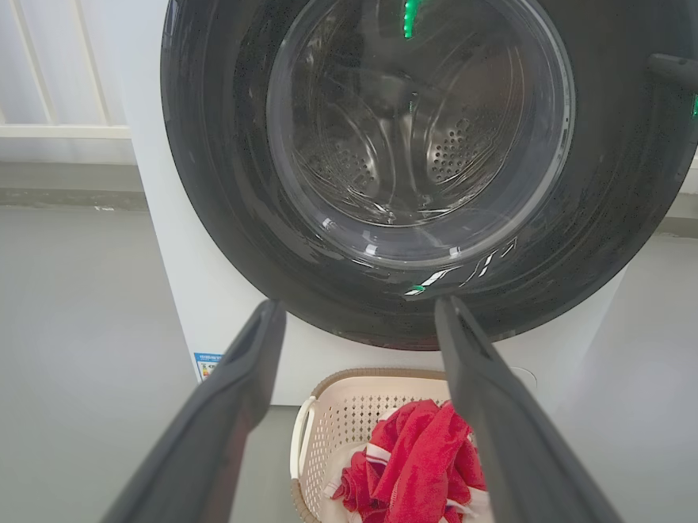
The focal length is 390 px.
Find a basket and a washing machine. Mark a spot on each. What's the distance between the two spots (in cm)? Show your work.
Basket: at (357, 394), depth ≈ 54.3 cm
Washing machine: at (413, 140), depth ≈ 43.7 cm
Difference across the image ≈ 33.2 cm
Depth difference = 54.3 - 43.7 = 10.6 cm
Straight-line distance = √(difference across the image² + depth difference²) = √(33.2² + 10.6²) = 34.9 cm
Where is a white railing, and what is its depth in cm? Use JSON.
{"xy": [104, 130], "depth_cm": 123.6}
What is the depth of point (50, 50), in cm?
111.5
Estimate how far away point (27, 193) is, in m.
1.253
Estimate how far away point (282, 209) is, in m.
0.440
